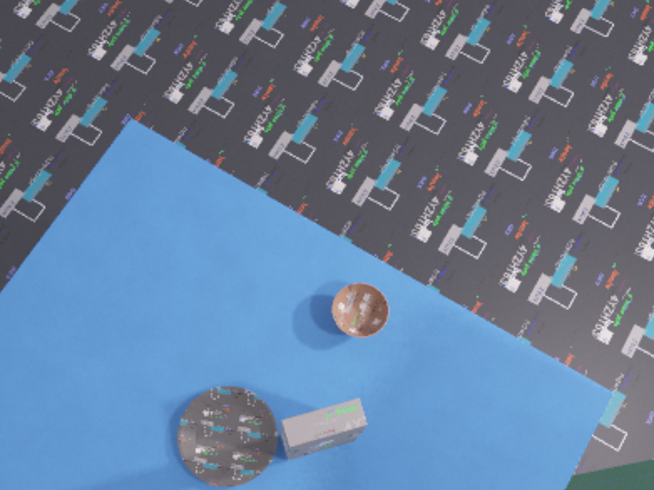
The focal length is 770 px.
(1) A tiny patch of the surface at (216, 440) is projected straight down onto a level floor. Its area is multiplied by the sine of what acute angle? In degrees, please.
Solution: 90
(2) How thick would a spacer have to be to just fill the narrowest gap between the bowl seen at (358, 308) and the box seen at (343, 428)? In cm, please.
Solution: 11.6
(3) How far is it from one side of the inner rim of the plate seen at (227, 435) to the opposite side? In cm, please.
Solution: 14.0
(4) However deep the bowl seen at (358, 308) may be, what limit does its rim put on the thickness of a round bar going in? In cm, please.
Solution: 8.3
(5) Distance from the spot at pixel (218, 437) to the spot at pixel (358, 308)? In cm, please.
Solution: 29.0
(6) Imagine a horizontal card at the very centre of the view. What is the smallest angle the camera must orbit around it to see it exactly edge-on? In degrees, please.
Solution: 69
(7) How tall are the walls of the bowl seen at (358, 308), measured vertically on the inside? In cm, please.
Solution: 2.9
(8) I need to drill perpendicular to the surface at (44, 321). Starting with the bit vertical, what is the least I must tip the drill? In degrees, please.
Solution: 0
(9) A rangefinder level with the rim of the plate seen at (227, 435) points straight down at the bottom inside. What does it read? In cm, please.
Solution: 0.8
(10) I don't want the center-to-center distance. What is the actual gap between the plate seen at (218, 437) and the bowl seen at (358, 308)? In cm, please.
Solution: 15.6
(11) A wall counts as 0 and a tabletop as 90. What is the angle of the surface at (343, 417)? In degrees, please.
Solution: 90
